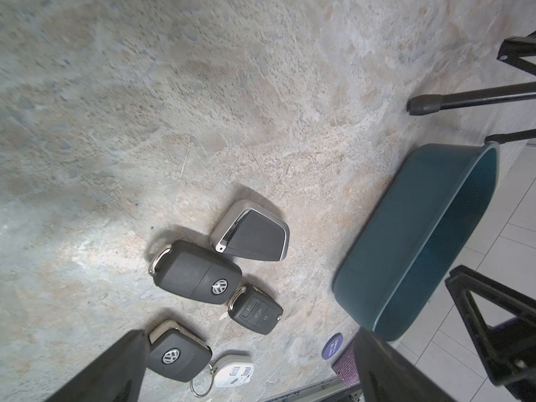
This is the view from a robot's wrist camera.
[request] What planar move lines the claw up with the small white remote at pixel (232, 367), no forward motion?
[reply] Left by 0.019 metres / down by 0.140 metres
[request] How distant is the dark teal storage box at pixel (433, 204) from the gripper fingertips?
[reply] About 0.232 metres
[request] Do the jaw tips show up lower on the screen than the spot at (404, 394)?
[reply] No
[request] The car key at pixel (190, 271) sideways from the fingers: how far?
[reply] Left by 0.040 metres
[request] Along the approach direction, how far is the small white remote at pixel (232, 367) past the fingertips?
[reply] About 0.070 metres
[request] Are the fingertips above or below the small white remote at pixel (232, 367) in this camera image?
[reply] Above
